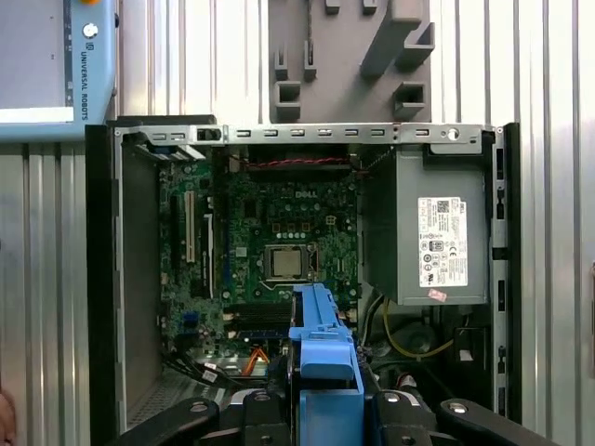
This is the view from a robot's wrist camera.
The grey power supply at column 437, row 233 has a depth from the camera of 32 cm.
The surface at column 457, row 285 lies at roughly 32 cm from the camera.
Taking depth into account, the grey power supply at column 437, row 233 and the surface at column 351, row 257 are 15 cm apart.
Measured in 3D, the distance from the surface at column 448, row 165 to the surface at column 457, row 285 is 10 cm.
